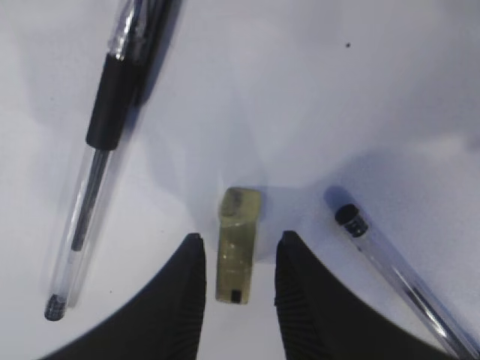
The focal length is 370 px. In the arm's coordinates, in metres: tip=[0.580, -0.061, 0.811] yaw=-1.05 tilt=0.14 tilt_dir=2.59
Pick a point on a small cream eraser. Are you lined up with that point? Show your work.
Small cream eraser: pixel (238, 247)
Where the gripper would land: (237, 243)
Error right in the image: about 0.001 m
Error up in the image: about 0.003 m
Image right, in the arm's axes = (cos(yaw), sin(yaw)) = (cos(-1.05), sin(-1.05)) = (0.498, -0.867)
Image up, in the arm's axes = (-sin(yaw), cos(yaw)) = (0.867, 0.498)
Move = error right * image right + error up * image up = 0.001 * (0.498, -0.867) + 0.003 * (0.867, 0.498) = (0.003, 0.001) m
Target = tip + move = (0.580, -0.061) + (0.003, 0.001) = (0.583, -0.060) m
Distance to move = sqrt(0.003^2 + 0.001^2) = 0.003 m
Lined up (within 0.02 m)? 0.003 < 0.02, so yes
